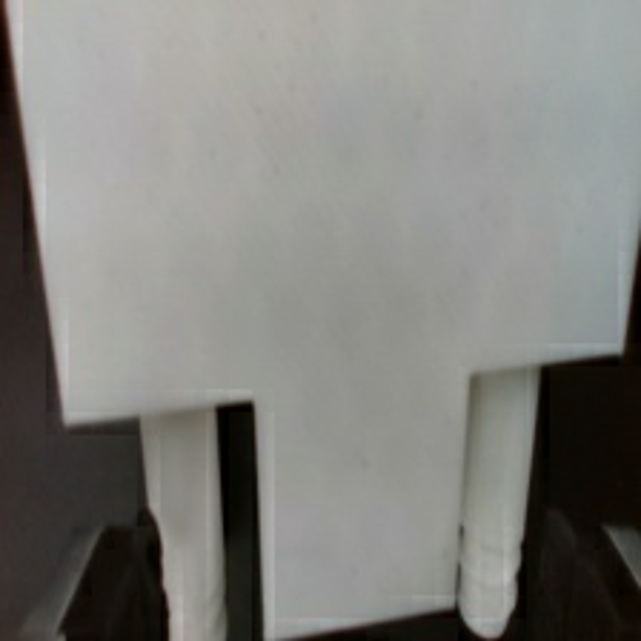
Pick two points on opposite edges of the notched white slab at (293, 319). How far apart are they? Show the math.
True span ~ 10.3 cm
Edge pixels: (52, 319), (619, 319)
Apparent span = 619 - 52 = 567 px
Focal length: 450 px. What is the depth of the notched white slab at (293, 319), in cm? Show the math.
Distance from the camera = focal length * true span / apparent span = 450 * 10.3 / 567 = 8.2 cm
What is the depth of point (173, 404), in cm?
7.9
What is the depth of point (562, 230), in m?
0.084
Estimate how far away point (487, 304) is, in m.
0.084
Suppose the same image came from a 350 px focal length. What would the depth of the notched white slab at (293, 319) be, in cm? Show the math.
Distance from the camera = focal length * true span / apparent span = 350 * 10.3 / 567 = 6.4 cm
